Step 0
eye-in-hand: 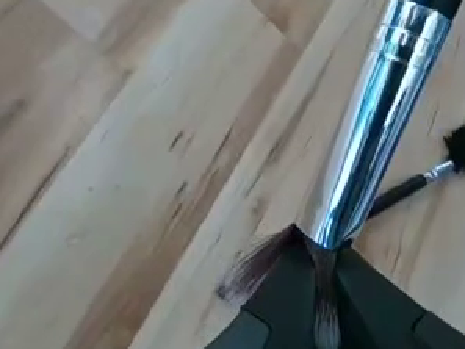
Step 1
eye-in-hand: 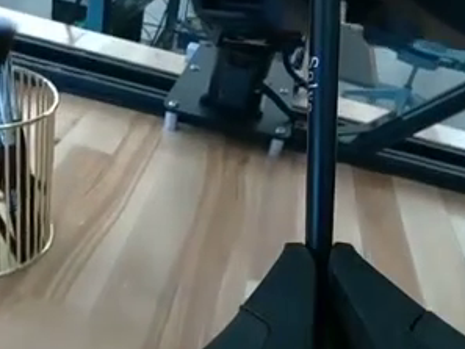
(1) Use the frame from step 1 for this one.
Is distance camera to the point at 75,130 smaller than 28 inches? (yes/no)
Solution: Yes.
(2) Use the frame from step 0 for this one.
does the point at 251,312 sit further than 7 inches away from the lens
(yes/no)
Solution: No.
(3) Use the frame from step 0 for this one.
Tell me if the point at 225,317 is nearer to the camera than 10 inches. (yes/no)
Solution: Yes.
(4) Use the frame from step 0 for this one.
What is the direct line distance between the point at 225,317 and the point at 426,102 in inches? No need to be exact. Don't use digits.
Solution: Five inches.
